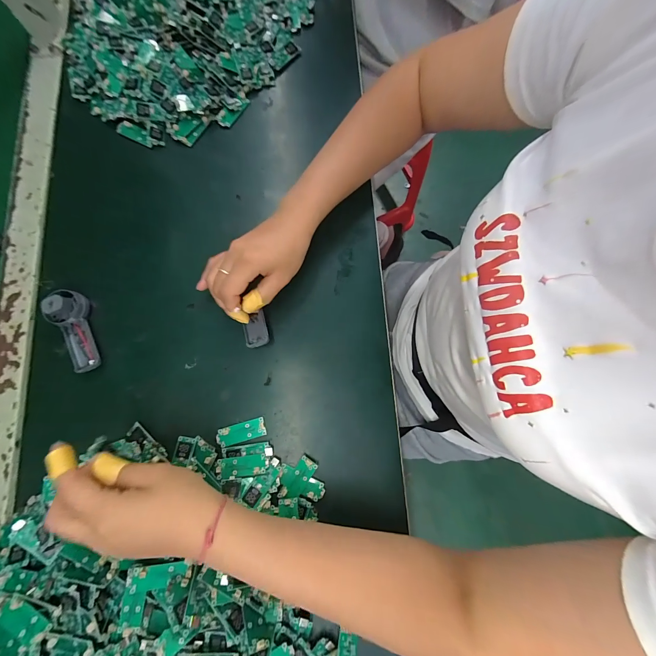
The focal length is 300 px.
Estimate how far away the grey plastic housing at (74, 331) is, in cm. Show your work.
Endpoints: (55, 290), (99, 366)
True size ≈ 9.4 cm
Size in pixels = √((99 - 55)² + (366 - 290)²) = 88 px
Distance from the camera = focal length × true size / size in pixels = 300 × 9.4 / 88 = 32.0 cm
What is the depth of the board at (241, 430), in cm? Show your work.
Endpoints: (215, 440), (265, 425)
True size ≈ 5.4 cm
Size in pixels = √((265 - 215)² + (440 - 425)²) = 52 px
Distance from the camera = focal length × true size / size in pixels = 300 × 5.4 / 52 = 31.2 cm
